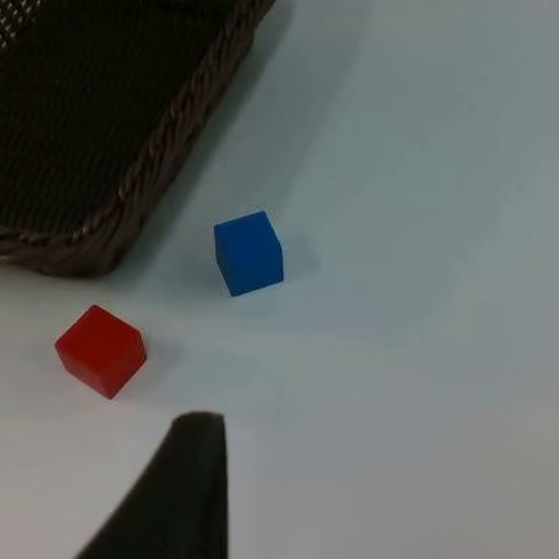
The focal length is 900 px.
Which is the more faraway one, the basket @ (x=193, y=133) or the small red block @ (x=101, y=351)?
the basket
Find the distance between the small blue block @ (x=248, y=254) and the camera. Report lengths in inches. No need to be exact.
18 in
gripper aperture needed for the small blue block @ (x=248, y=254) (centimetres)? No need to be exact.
4 cm
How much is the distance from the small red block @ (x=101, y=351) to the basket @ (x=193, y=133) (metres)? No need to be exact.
0.15 m
